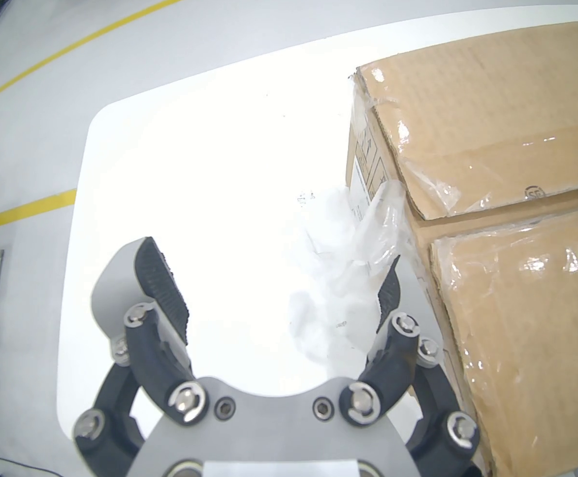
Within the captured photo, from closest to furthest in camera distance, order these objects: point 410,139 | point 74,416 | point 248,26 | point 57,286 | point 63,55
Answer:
point 410,139 → point 74,416 → point 57,286 → point 248,26 → point 63,55

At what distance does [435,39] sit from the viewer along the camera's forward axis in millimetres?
345

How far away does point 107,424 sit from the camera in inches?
2.39

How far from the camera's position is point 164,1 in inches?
59.52

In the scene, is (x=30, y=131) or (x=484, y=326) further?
(x=30, y=131)

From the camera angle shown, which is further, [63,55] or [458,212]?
[63,55]

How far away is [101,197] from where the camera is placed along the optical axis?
38.0 centimetres

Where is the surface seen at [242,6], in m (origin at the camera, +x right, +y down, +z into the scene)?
(-0.284, -1.424, 1.358)

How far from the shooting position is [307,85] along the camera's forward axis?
1.184 feet

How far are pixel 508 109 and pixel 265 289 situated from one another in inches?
10.41

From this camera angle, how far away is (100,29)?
5.149ft

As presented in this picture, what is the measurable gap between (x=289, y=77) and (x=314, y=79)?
43 mm

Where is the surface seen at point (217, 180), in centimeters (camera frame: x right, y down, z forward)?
(-10.8, -8.7, 34.5)

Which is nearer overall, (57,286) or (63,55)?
(57,286)

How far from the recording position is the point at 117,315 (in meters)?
0.081

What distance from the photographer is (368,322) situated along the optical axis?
26.4 centimetres

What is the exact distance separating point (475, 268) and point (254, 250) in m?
0.237

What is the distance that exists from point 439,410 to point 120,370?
108 mm

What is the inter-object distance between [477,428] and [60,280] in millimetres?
1600

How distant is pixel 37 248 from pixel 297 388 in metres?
1.679

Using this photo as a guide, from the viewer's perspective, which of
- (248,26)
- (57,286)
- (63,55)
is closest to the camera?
(57,286)

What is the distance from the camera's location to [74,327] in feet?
1.062

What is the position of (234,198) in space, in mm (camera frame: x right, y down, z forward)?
(-79, -57, 333)
